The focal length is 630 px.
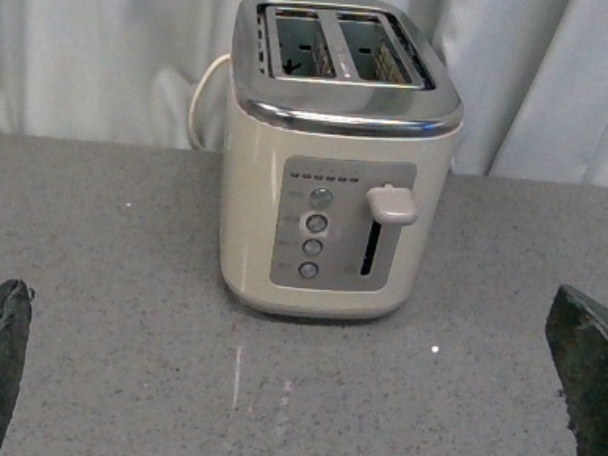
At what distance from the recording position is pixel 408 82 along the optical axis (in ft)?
1.462

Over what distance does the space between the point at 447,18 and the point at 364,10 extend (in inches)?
3.68

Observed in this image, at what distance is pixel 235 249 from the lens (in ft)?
1.479

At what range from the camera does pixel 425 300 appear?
1.733 feet

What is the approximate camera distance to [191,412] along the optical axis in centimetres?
40.9

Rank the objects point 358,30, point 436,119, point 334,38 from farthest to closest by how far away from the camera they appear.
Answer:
1. point 358,30
2. point 334,38
3. point 436,119

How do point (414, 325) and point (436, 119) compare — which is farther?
point (414, 325)

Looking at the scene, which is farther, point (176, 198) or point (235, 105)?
point (176, 198)

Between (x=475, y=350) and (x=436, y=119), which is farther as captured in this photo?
(x=475, y=350)

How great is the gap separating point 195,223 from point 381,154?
0.231 metres

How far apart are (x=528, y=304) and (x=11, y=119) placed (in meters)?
0.543

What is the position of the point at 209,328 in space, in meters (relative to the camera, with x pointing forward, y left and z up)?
(0.469, 0.071, -0.075)

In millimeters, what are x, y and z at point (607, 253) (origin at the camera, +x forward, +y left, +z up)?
(620, -279, -22)

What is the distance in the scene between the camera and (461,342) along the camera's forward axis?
0.497 m

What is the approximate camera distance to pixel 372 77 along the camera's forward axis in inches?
20.75

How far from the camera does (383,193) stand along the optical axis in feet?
1.319

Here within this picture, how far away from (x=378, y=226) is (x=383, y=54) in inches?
6.32

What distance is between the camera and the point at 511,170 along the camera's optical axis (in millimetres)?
692

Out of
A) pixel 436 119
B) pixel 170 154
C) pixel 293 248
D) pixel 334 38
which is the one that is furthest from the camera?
pixel 170 154

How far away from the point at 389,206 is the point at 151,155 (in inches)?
13.43

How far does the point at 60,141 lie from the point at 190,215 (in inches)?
7.77

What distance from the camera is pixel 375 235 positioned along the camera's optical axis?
0.429 metres

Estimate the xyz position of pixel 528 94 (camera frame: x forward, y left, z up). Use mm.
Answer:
(637, -219, 132)
